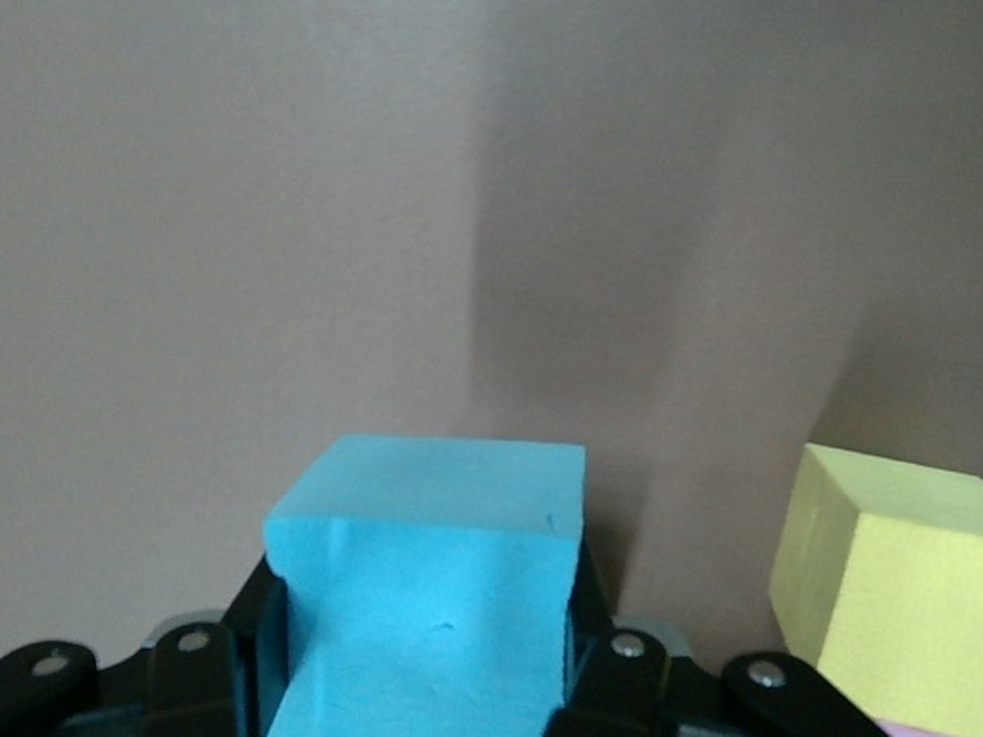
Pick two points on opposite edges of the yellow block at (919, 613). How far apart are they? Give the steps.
True size ≈ 8.2 cm
Endpoints: (892, 720), (956, 475)
Apparent size = √((956 - 892)² + (720 - 475)²) = 253 px
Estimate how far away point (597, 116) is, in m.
0.250
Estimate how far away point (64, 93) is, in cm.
26.5
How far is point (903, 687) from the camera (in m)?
0.211
